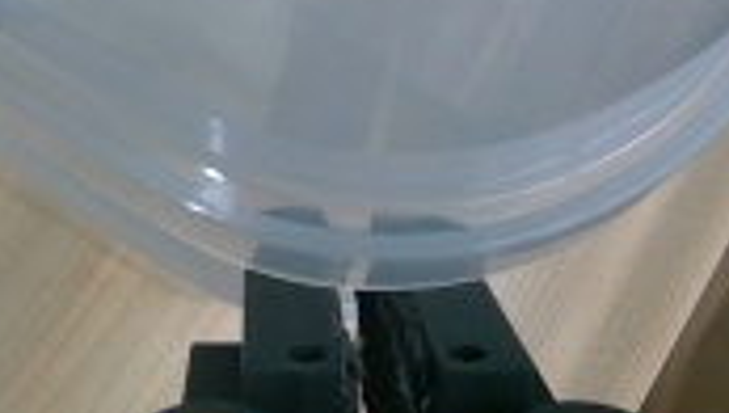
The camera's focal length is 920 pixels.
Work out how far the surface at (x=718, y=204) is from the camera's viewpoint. 10.5 inches.
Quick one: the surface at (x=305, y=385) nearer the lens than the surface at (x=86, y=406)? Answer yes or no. Yes.
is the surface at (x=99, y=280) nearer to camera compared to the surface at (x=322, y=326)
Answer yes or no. No.
